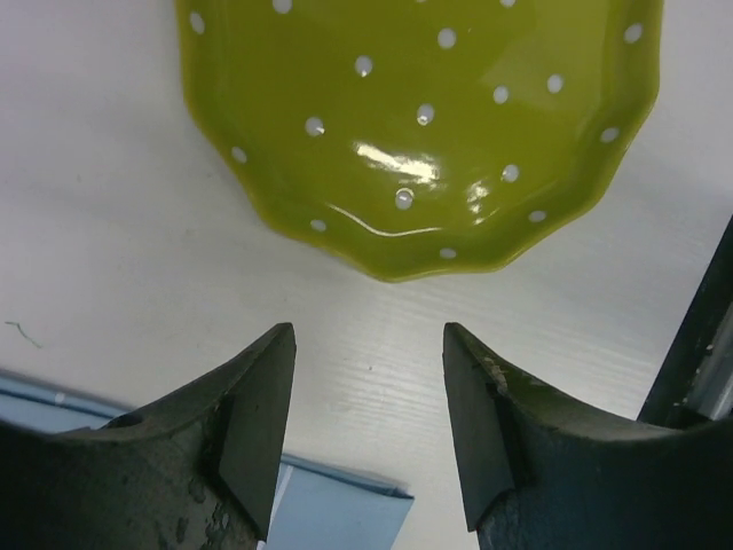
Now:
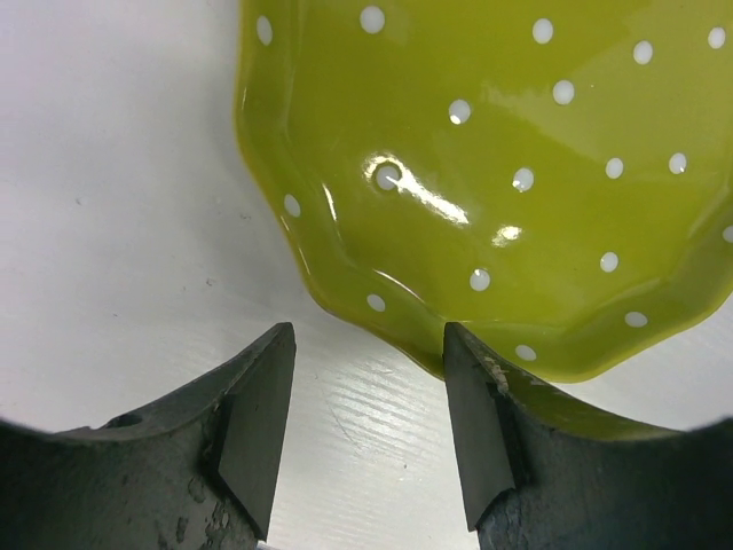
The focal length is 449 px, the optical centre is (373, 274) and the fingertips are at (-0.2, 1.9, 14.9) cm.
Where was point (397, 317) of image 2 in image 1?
[337, 238]
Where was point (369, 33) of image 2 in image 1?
[280, 13]
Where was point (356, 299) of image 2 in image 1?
[302, 224]
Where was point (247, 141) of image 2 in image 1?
[197, 111]
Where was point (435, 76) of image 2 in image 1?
[339, 43]
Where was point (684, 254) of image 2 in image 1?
[571, 161]
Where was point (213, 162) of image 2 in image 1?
[178, 136]
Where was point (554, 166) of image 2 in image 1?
[450, 100]
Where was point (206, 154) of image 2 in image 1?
[172, 130]
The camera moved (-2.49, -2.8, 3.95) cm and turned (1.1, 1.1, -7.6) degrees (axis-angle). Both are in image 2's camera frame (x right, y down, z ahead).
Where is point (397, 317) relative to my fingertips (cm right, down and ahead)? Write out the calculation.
Match in image 1: (337, 238)
Lens distortion: small
Without the rotation = (337, 238) rotated by (-1.1, -1.1, 7.6) degrees = (333, 242)
Disparity in y = 242 - 317 = -75 px
Pixels from centre = 242 - 274 = -32 px
Depth = (focal length * move down - pixels from centre * move ahead) / disparity = (449 * (-2.8) - (-32) * 3.95) / (-75) = (-1257.2 - (-126.4)) / (-75) = -1130.8 / (-75) = 15.1 cm
Right of the camera = (x - centre x) * depth / focal length = (397 - 373) * 15.1 / 449 = 0.8 cm
Down from the camera = (y - centre y) * depth / focal length = (317 - 274) * 15.1 / 449 = 1.4 cm
Offset = (right, down, depth) - fingertips = (0.8, 1.4, 15.1) - (-0.2, 1.9, 14.9) = (1.0, -0.5, 0.2) cm
Would the fingertips close on that exact spot? yes
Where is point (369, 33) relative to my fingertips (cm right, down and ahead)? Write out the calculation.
Match in image 1: (280, 13)
Lens distortion: small
Without the rotation = (280, 13) rotated by (-1.1, -1.1, 7.6) degrees = (307, 13)
Disparity in x = 307 - 369 = -62 px
Pixels from centre = 307 - 373 = -66 px
Depth = (focal length * move right - pixels from centre * move ahead) / disparity = (449 * (-2.49) - (-66) * 3.95) / (-62) = (-1118.01 - (-260.7)) / (-62) = -857.31 / (-62) = 13.8 cm
Right of the camera = (x - centre x) * depth / focal length = (369 - 373) * 13.8 / 449 = -0.1 cm
Down from the camera = (y - centre y) * depth / focal length = (33 - 274) * 13.8 / 449 = -7.4 cm
Offset = (right, down, depth) - fingertips = (-0.1, -7.4, 13.8) - (-0.2, 1.9, 14.9) = (0.1, -9.3, -1.1) cm
Would the fingertips close on that exact spot? no
